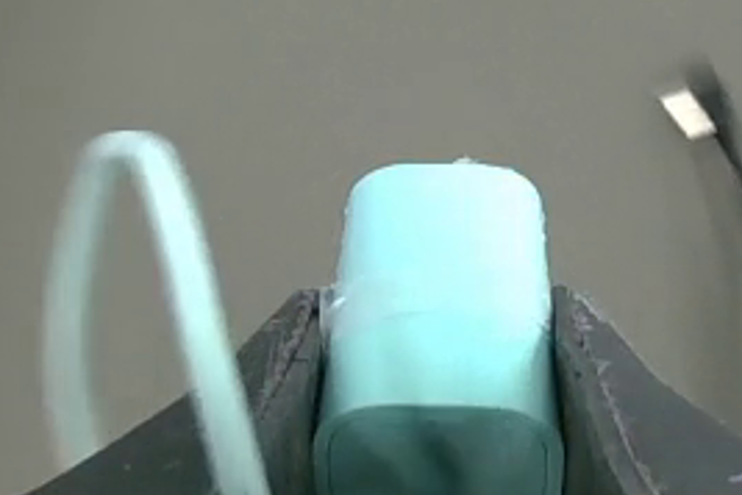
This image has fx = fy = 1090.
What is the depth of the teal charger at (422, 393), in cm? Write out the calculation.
True span ≈ 2.5 cm
Opposite edges: (323, 393), (551, 393)
Span in the image = 551 - 323 = 228 px
Distance from the camera = focal length · true span / span in the image = 1090 · 2.5 / 228 = 12.0 cm
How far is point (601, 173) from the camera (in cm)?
66.8
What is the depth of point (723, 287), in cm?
64.7
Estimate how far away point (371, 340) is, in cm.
12.2
